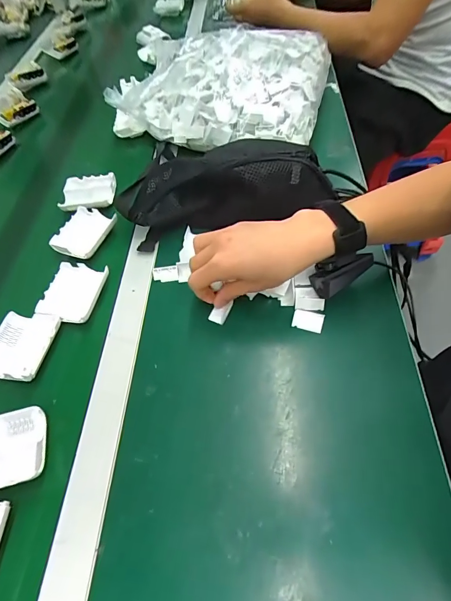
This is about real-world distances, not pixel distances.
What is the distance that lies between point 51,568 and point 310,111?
65.1 cm

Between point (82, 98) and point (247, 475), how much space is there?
103.6cm

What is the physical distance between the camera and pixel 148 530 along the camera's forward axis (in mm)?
310

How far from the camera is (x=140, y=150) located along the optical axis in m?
0.71

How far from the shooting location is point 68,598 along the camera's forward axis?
28.8 centimetres

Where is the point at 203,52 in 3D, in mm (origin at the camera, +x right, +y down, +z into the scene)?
(-35, -404, 591)

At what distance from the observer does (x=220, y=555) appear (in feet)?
0.97

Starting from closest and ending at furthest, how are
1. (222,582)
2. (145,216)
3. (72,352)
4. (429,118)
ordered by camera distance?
1. (222,582)
2. (72,352)
3. (145,216)
4. (429,118)

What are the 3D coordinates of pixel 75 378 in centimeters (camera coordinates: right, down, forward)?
(-17.5, 9.1, 42.4)

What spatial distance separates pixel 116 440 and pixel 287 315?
22.5cm

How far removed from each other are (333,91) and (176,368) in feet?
1.90

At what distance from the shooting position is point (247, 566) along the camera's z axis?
11.44 inches

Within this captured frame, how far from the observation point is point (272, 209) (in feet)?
1.58

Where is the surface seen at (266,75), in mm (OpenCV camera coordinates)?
(62, -347, 559)

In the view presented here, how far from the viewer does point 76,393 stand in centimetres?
41.8

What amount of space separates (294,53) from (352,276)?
0.43 meters

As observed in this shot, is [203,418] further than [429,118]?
No

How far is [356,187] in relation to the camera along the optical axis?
1.624 ft

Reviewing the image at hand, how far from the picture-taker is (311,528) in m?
0.30

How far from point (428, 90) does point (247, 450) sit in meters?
0.93

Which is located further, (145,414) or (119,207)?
(119,207)

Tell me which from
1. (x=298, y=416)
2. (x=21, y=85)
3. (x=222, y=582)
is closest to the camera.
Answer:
(x=222, y=582)

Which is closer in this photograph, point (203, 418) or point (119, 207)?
point (203, 418)
